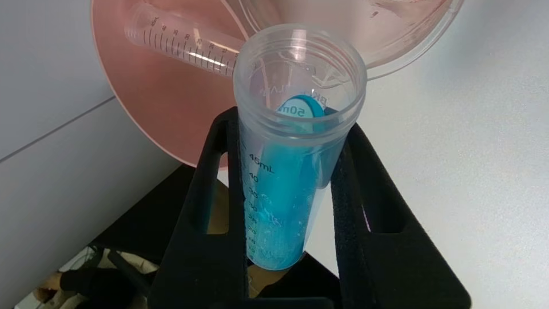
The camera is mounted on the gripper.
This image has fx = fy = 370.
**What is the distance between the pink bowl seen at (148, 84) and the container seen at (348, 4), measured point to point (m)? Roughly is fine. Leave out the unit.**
0.16

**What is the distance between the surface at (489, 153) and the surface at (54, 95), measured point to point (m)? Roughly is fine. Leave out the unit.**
0.37

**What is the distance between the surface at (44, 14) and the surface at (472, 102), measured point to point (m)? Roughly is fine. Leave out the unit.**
0.32

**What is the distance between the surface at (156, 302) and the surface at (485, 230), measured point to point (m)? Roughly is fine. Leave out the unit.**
0.27

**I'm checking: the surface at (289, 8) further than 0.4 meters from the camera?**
No

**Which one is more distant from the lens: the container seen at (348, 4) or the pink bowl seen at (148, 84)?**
pink bowl

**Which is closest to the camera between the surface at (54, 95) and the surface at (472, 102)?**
surface at (472, 102)

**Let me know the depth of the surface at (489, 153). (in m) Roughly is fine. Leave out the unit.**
0.24

